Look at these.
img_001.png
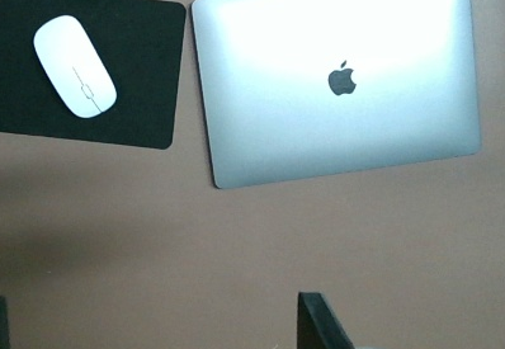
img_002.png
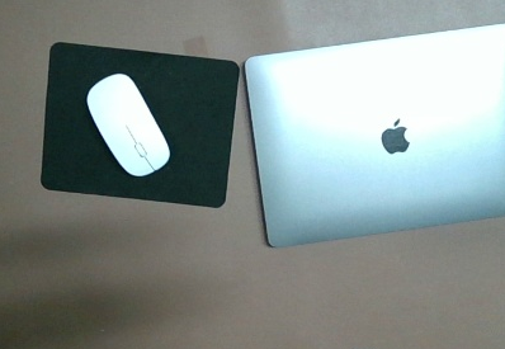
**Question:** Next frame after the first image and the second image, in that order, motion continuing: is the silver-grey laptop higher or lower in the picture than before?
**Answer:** lower

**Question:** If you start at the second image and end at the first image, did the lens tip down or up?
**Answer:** down

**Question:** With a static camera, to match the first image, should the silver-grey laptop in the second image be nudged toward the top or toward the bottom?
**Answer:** toward the top

